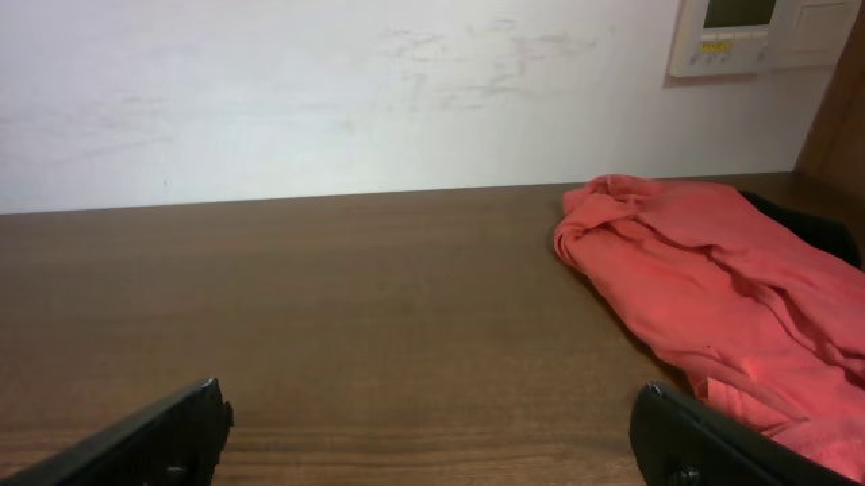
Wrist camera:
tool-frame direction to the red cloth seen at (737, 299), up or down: Down.
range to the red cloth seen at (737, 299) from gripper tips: 38 centimeters.
